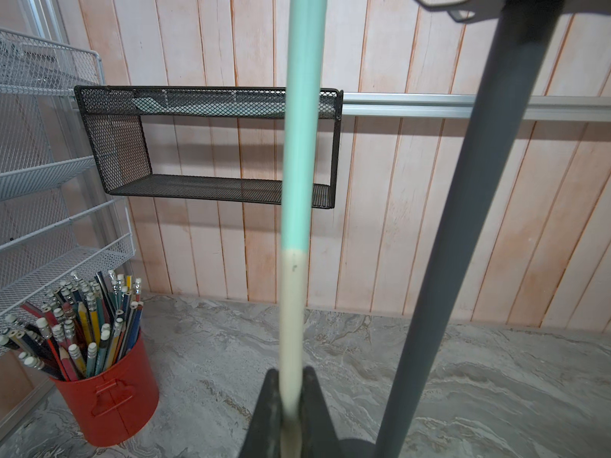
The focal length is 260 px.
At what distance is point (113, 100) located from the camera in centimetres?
31.0

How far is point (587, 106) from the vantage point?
0.381 meters

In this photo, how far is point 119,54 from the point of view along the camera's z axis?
412mm

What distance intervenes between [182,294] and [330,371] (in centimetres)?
37.4

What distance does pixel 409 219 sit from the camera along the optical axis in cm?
48.6

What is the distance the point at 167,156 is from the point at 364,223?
0.388 m

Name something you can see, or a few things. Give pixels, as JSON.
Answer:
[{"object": "skimmer", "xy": [298, 158]}]

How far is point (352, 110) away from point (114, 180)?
1.196 feet

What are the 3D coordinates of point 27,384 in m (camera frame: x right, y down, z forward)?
(-0.412, 0.216, 0.357)

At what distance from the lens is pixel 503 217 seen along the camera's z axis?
0.469 metres

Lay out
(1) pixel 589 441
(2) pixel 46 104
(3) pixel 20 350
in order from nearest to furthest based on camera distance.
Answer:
(3) pixel 20 350 → (1) pixel 589 441 → (2) pixel 46 104

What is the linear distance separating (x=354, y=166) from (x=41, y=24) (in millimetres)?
513

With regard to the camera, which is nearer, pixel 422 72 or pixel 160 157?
pixel 422 72

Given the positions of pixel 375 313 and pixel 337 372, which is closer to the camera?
pixel 337 372

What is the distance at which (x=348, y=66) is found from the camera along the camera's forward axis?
406 mm

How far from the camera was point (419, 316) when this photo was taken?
120 millimetres

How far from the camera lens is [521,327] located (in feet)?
1.691

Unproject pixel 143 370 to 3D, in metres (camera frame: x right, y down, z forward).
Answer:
(-0.207, 0.168, 0.315)
